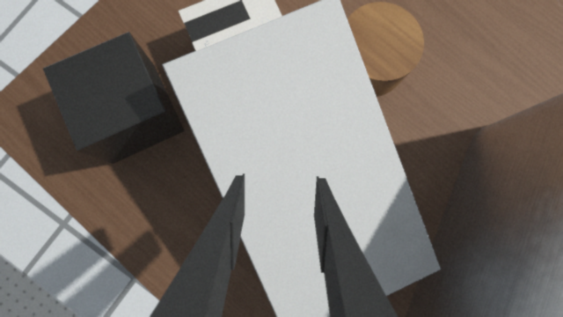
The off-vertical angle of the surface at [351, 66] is 74 degrees.
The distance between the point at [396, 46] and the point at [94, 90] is 18.2 cm.
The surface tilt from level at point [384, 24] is 0 degrees.
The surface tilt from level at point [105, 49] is 0 degrees.
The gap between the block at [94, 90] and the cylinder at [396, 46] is 11.3 cm.
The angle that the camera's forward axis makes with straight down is 9 degrees.
